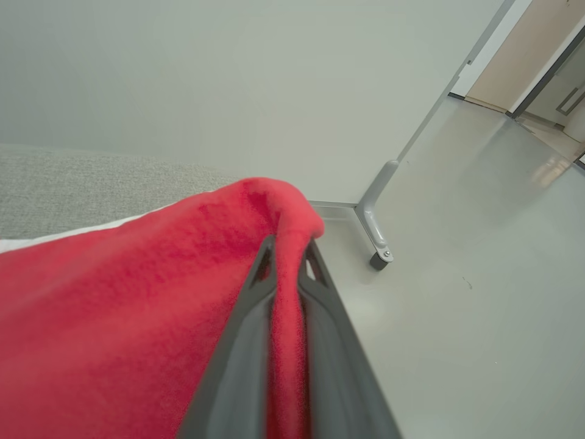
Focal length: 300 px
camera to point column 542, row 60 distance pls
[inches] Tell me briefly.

That's 114.5 inches.

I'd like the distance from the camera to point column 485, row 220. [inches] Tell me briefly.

Looks like 54.5 inches.

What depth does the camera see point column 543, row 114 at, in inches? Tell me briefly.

I'd estimate 128.2 inches.

